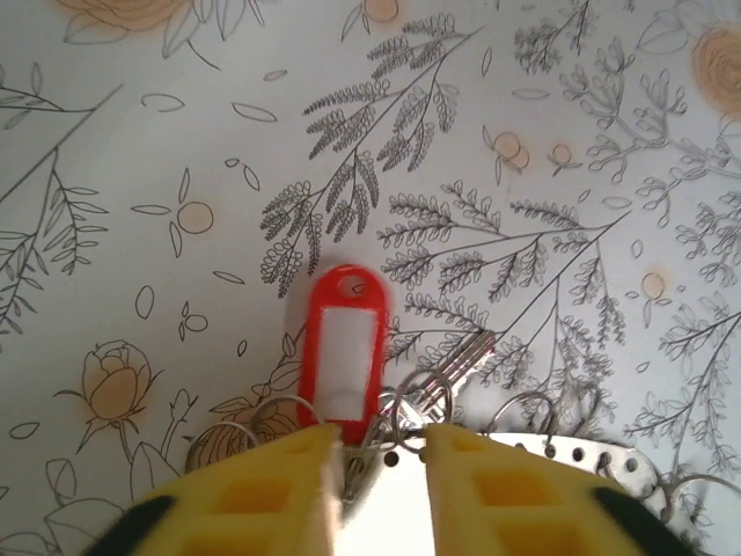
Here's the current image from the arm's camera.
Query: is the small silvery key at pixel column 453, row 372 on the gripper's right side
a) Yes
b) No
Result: a)
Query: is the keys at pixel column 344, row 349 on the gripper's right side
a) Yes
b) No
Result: b)
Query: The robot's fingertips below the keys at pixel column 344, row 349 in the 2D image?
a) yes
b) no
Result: a)
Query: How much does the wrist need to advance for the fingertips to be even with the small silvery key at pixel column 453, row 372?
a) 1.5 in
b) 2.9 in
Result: a)
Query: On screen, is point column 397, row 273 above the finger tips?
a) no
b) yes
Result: b)
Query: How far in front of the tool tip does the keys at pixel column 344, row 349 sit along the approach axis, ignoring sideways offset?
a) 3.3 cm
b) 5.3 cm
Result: a)
